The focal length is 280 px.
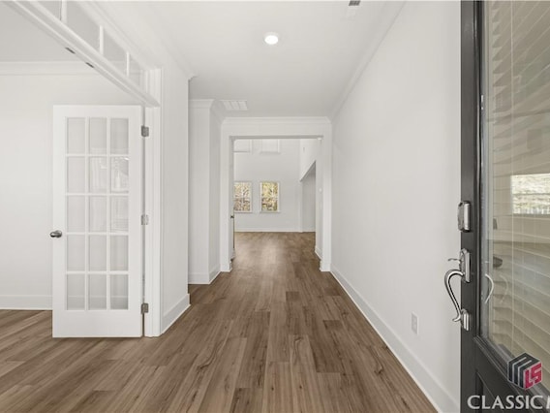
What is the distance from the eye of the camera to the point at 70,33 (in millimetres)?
1630

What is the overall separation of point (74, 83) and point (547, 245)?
4.12m

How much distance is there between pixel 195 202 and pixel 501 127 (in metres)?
3.91

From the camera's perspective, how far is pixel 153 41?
2480 millimetres

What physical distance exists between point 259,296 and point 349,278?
1.19 m

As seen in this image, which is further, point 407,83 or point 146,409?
point 407,83

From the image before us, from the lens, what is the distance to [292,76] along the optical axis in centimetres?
338

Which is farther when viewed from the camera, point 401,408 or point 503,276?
point 401,408

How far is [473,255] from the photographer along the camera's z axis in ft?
3.05

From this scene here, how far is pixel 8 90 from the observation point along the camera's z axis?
10.6ft

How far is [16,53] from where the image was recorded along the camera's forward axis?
9.83 feet

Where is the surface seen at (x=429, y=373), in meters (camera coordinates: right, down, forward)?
(0.92, 1.00, 1.69)

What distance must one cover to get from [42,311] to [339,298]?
11.1ft

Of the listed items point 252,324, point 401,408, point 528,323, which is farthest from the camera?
point 252,324

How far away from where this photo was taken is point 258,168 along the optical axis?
1214cm

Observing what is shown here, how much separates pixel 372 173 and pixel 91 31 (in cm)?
259

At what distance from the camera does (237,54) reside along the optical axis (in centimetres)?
292

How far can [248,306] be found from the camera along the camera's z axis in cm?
327

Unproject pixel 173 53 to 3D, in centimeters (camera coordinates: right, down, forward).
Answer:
(-100, -151, 283)

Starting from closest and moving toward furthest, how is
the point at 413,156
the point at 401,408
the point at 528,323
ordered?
the point at 528,323 → the point at 401,408 → the point at 413,156

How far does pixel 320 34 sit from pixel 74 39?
188 cm

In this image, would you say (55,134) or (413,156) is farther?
(55,134)

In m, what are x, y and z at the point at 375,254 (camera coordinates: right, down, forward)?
(0.95, 0.45, 2.68)
